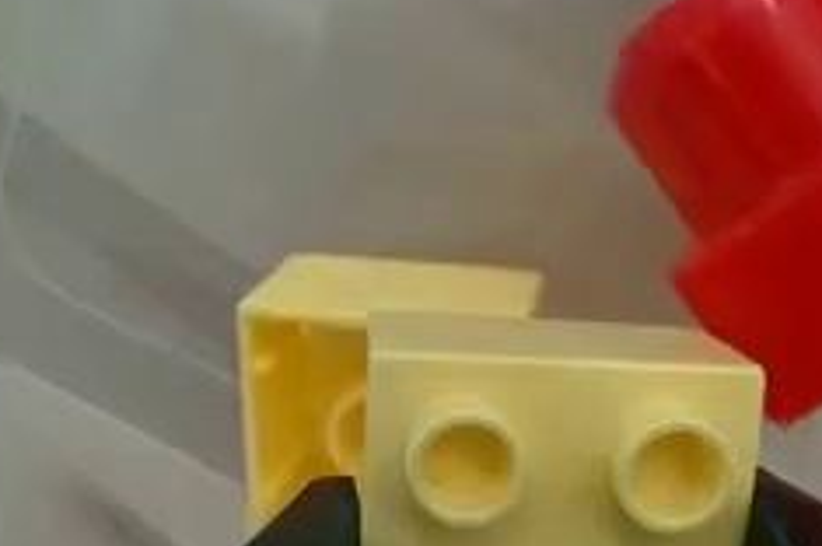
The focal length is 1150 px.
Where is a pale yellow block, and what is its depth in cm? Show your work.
Position in the image: (564, 435)
Endpoints: (363, 513), (744, 532)
Apparent span = sqrt((744 - 363)^2 + (532 - 513)^2) = 381 px
Actual span: about 3.1 cm
Depth = focal length * actual span / apparent span = 1150 * 3.1 / 381 = 9.4 cm
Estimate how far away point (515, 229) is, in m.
0.144
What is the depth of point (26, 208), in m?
0.155
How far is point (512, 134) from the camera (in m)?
0.140
